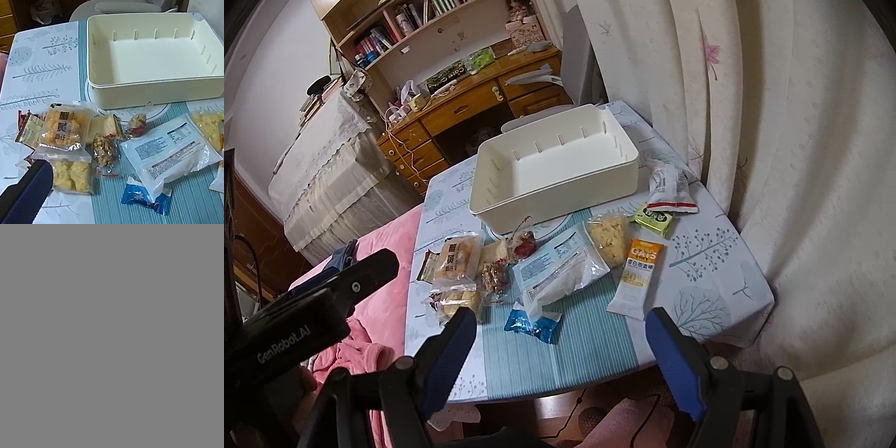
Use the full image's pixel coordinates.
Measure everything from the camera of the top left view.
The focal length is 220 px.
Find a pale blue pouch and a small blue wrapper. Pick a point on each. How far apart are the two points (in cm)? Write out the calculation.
Pale blue pouch: at (170, 155), depth ≈ 39.7 cm
Small blue wrapper: at (147, 196), depth ≈ 36.6 cm
Offset across the image ≈ 8.2 cm
Depth offset = 39.7 - 36.6 = 3.1 cm
Straight-line distance = √(offset across the image² + depth offset²) = √(8.2² + 3.1²) = 8.8 cm
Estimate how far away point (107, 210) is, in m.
0.367
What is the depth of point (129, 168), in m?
0.419
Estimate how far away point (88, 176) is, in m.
0.379
